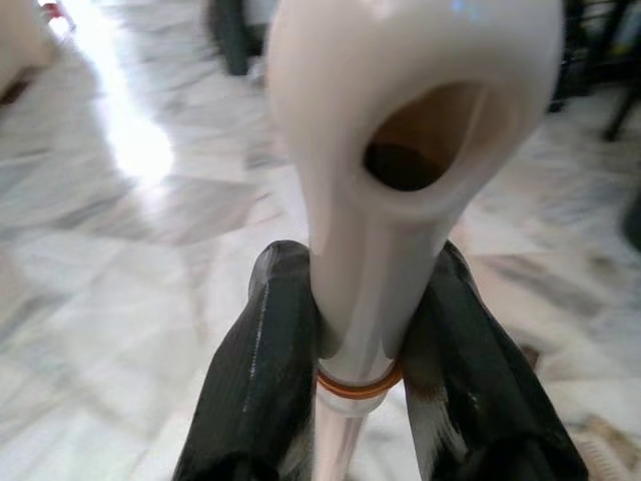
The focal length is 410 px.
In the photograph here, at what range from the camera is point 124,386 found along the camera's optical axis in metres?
0.857

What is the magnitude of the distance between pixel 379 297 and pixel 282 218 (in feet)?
3.713

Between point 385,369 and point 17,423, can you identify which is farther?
point 17,423

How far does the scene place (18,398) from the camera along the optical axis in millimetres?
851

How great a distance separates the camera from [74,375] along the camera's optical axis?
0.874 metres

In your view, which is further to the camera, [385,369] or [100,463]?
[100,463]

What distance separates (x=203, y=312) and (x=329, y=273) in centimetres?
95.9

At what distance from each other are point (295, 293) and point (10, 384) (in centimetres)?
107.8

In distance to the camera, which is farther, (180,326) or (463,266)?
(180,326)

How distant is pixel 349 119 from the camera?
6.3 centimetres

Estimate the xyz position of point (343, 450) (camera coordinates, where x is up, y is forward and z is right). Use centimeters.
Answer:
(-6.8, 13.2, 0.6)

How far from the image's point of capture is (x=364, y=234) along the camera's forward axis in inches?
2.40

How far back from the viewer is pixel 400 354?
89 millimetres

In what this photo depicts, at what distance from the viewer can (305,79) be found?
0.063 meters

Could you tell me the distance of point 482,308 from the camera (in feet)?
0.239

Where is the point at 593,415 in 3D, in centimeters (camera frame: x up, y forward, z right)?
(-34.7, 80.7, 53.0)

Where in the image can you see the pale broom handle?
(373, 200)

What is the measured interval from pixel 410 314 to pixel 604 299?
111.1 cm
